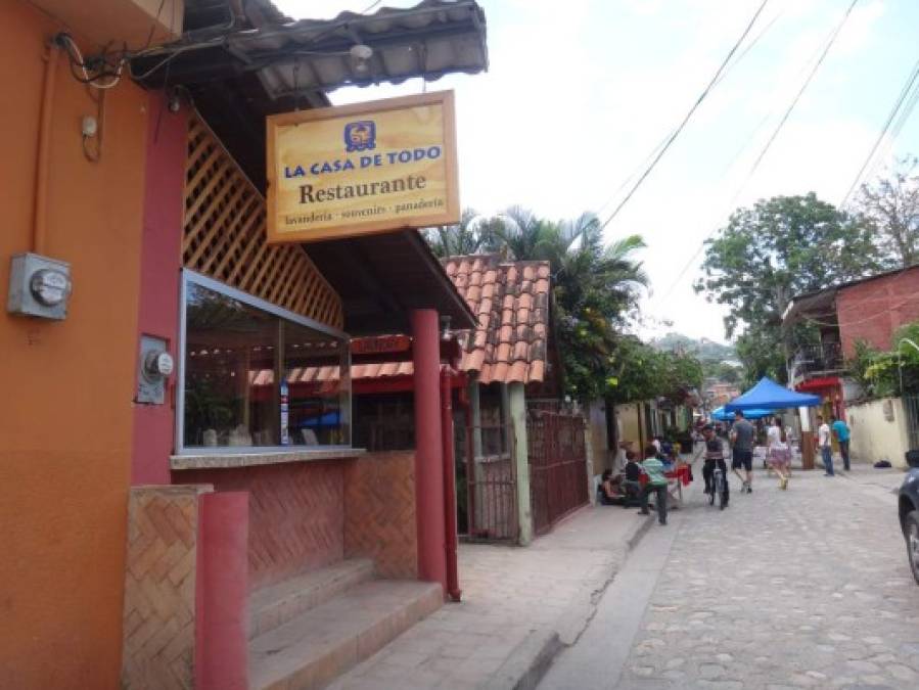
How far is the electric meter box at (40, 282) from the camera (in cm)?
336.9
